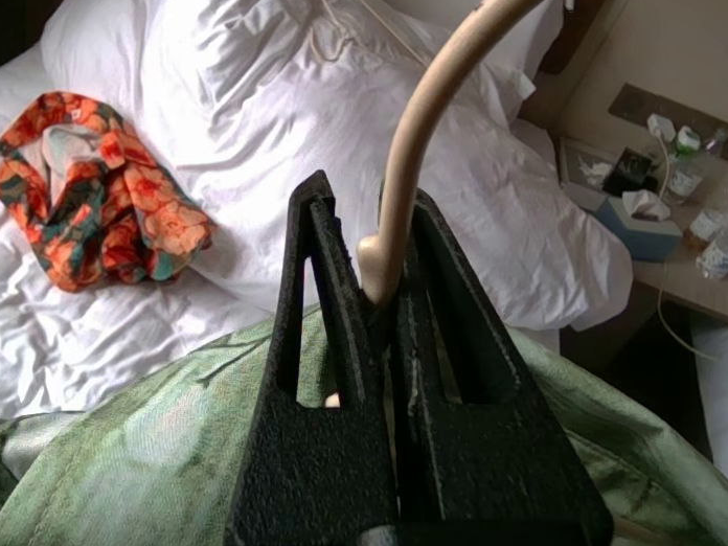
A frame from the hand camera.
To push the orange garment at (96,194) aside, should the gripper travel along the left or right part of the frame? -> left
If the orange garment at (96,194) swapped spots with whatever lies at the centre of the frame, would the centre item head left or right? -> left
